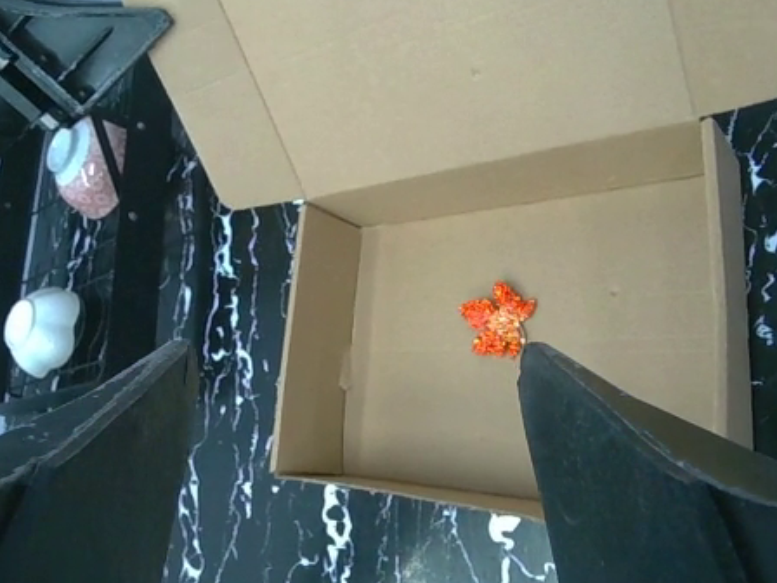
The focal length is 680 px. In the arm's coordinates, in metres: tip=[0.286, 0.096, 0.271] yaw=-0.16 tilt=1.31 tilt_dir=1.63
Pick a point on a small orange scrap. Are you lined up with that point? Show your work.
Small orange scrap: pixel (498, 320)
Spot straight below the gripper: (696, 444)
Gap right in the image ≈ -0.098 m
Gap up in the image ≈ 0.080 m
Image right, in the arm's axes = (cos(yaw), sin(yaw)) = (cos(-0.16), sin(-0.16)) = (0.987, -0.159)
Image up, in the arm's axes = (-sin(yaw), cos(yaw)) = (0.159, 0.987)
Move = gap right × image right + gap up × image up = -0.098 × (0.987, -0.159) + 0.080 × (0.159, 0.987) = (-0.084, 0.095) m
Target = tip + move = (0.286, 0.096) + (-0.084, 0.095) = (0.202, 0.191) m
Distance to move = √((-0.084)² + 0.095²) = 0.127 m
Lined up (within 0.02 m)? 0.127 ≥ 0.02, so no
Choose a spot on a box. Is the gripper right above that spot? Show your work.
Box: pixel (467, 45)
Spot straight below the gripper: (696, 444)
Gap right in the image ≈ -0.045 m
Gap up in the image ≈ 0.189 m
Image right, in the arm's axes = (cos(yaw), sin(yaw)) = (cos(-0.16), sin(-0.16)) = (0.987, -0.159)
Image up, in the arm's axes = (-sin(yaw), cos(yaw)) = (0.159, 0.987)
Move = gap right × image right + gap up × image up = -0.045 × (0.987, -0.159) + 0.189 × (0.159, 0.987) = (-0.014, 0.194) m
Target = tip + move = (0.286, 0.096) + (-0.014, 0.194) = (0.272, 0.290) m
Distance to move = √((-0.014)² + 0.194²) = 0.195 m
Lined up (within 0.02 m)? 0.195 ≥ 0.02, so no
